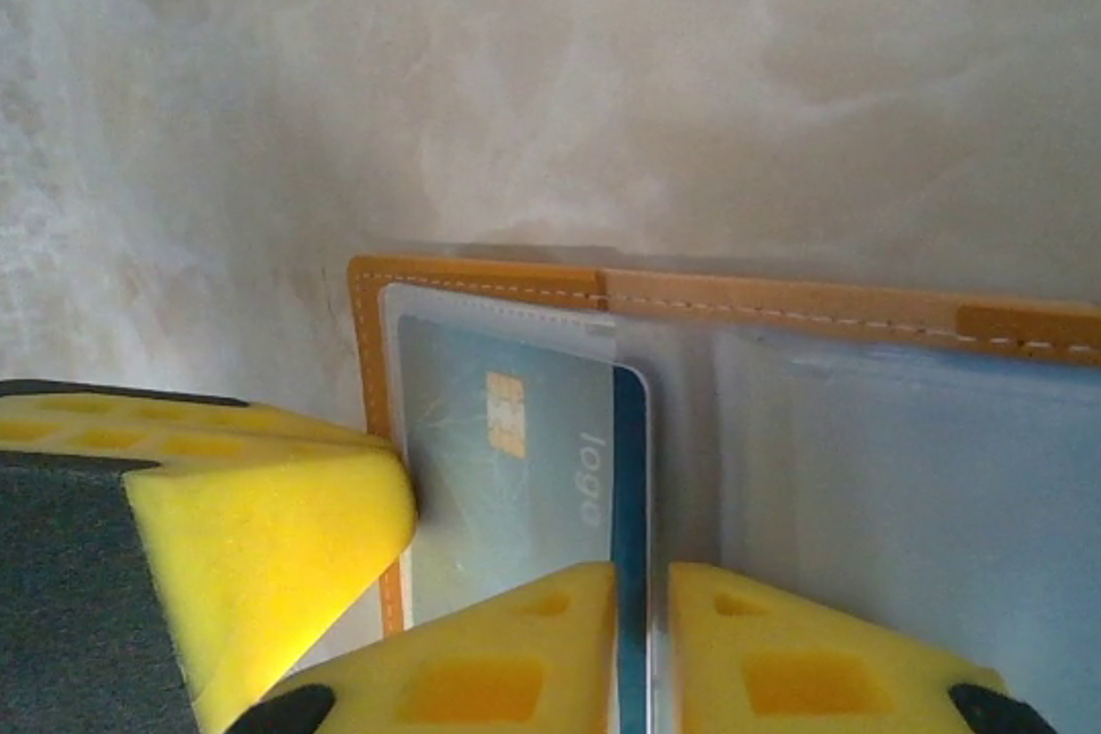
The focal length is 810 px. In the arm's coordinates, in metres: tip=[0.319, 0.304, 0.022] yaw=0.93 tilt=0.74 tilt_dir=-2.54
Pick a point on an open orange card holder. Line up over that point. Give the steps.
Open orange card holder: pixel (845, 306)
Going straight down, the gripper lands at: (671, 585)
Error right in the picture ≈ 0.018 m
Error up in the picture ≈ 0.036 m
Picture right, in the arm's axes = (cos(yaw), sin(yaw)) = (cos(0.93), sin(0.93)) = (0.598, 0.802)
Picture up, in the arm's axes = (-sin(yaw), cos(yaw)) = (-0.802, 0.598)
Move = error right * picture right + error up * picture up = 0.018 * (0.598, 0.802) + 0.036 * (-0.802, 0.598) = (-0.018, 0.036) m
Goal = tip + move = (0.319, 0.304) + (-0.018, 0.036) = (0.301, 0.340) m
Distance to move = sqrt((-0.018)^2 + 0.036^2) = 0.040 m
Lined up before the move (within 0.02 m)? 0.040 >= 0.02, so no
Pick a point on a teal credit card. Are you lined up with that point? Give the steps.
Teal credit card: pixel (508, 486)
Going straight down, the gripper lands at: (671, 585)
Error right in the picture ≈ -0.028 m
Error up in the picture ≈ 0.004 m
Picture right, in the arm's axes = (cos(yaw), sin(yaw)) = (cos(0.93), sin(0.93)) = (0.598, 0.802)
Picture up, in the arm's axes = (-sin(yaw), cos(yaw)) = (-0.802, 0.598)
Move = error right * picture right + error up * picture up = -0.028 * (0.598, 0.802) + 0.004 * (-0.802, 0.598) = (-0.020, -0.020) m
Goal = tip + move = (0.319, 0.304) + (-0.020, -0.020) = (0.299, 0.284) m
Distance to move = sqrt((-0.020)^2 + (-0.020)^2) = 0.028 m
Lined up (within 0.02 m)? 0.028 >= 0.02, so no
